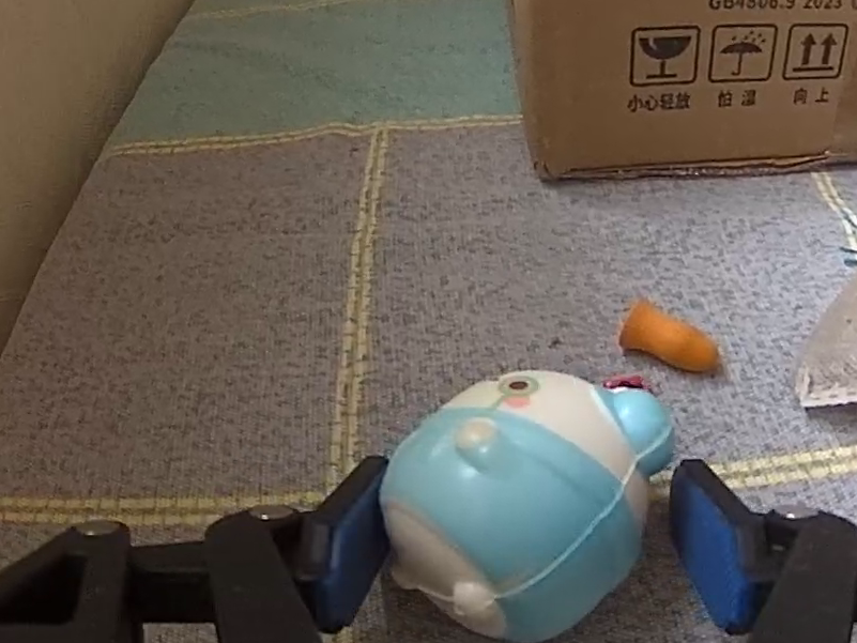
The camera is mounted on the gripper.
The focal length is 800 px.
How wide must the gripper open to fit around the blue-white round toy (centimetres)? Round it. Answer in JSON. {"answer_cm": 4}
Where along the depth axis is the blue-white round toy, counting from the camera (centimetres)? Round it. Answer in JSON. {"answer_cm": 11}
